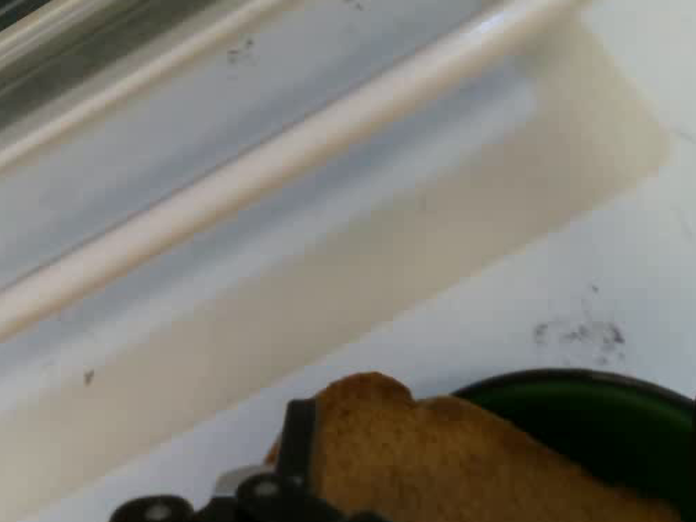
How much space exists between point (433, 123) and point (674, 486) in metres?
0.222

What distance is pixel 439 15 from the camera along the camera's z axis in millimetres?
451

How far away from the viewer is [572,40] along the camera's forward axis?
1.348 feet

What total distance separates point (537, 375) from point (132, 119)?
0.321m

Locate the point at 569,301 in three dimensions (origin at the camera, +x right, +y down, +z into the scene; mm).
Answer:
(92, 17, 346)

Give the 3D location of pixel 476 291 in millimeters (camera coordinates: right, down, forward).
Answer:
(56, 13, 364)

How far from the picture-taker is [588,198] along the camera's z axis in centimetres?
36.6

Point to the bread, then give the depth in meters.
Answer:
(460,477), 0.246 meters

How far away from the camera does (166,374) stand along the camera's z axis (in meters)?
0.403

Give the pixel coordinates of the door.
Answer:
[253, 180]

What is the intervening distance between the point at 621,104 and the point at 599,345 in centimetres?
11.9

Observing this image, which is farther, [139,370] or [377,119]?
[139,370]

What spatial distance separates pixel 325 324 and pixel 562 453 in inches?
5.70

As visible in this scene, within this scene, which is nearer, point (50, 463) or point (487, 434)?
point (487, 434)

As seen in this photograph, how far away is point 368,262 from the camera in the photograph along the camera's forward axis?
0.392 meters

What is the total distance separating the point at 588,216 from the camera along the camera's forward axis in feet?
1.187

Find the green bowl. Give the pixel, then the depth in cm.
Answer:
[598, 423], 26.5 cm

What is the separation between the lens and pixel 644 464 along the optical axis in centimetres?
25.7

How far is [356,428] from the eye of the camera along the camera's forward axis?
256 millimetres
